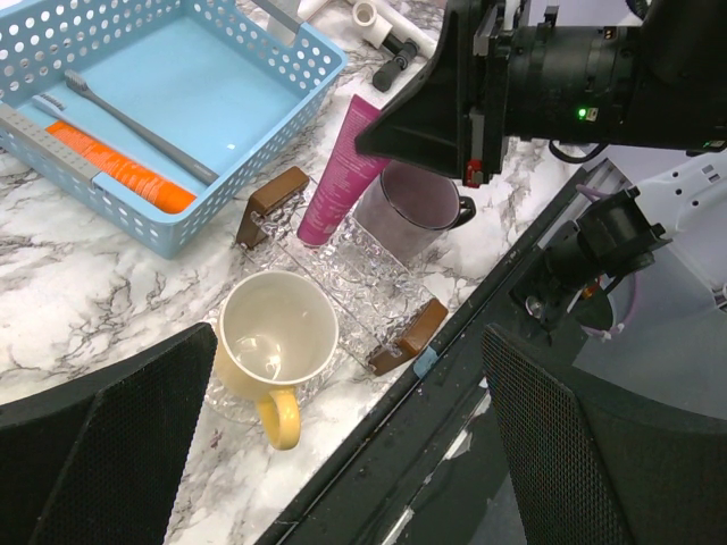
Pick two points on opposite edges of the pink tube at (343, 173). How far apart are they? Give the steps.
True size ≈ 3.4 cm
Edge pixels: (326, 167), (368, 184)
Size in pixels = √((368 − 326)² + (184 − 167)²) = 45 px
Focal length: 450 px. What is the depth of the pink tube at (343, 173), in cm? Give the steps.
Depth = focal length × true size ÷ size in pixels = 450 × 3.4 ÷ 45 = 34.0 cm
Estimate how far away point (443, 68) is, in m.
0.237
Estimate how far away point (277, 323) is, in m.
0.366
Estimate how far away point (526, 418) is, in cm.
11.1
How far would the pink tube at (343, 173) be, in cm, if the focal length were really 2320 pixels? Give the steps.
Depth = focal length × true size ÷ size in pixels = 2320 × 3.4 ÷ 45 = 175.3 cm
